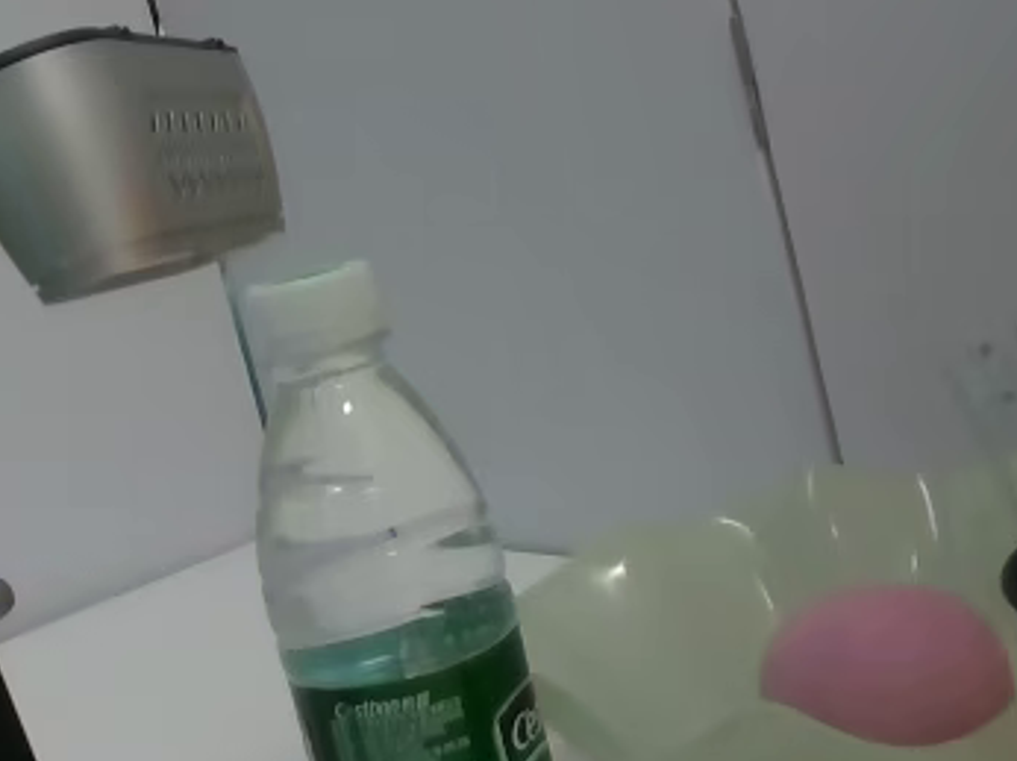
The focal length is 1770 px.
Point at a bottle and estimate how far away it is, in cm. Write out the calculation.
Position in the image: (377, 547)
Opposite edges: (282, 666), (516, 608)
Apparent size = √((516 − 282)² + (666 − 608)²) = 241 px
Physical size ≈ 5.8 cm
Distance from the camera = focal length × physical size ÷ apparent size = 1770 × 5.8 ÷ 241 = 42.6 cm
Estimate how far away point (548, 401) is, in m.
0.768
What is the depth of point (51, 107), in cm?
31.7
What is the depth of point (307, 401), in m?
0.426
